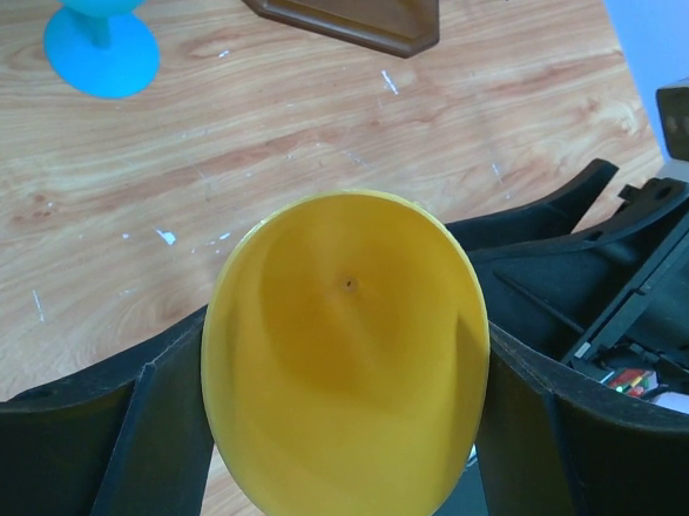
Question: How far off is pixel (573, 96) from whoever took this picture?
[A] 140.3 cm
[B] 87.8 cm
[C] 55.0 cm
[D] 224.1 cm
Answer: C

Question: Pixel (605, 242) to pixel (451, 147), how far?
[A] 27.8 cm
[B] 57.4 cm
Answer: A

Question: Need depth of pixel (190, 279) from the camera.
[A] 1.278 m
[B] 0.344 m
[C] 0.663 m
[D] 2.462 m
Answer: B

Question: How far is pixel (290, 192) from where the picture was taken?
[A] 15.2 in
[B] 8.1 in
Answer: A

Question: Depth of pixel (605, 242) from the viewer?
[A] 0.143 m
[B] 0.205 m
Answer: B

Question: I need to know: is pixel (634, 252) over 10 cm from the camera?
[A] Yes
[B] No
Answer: A

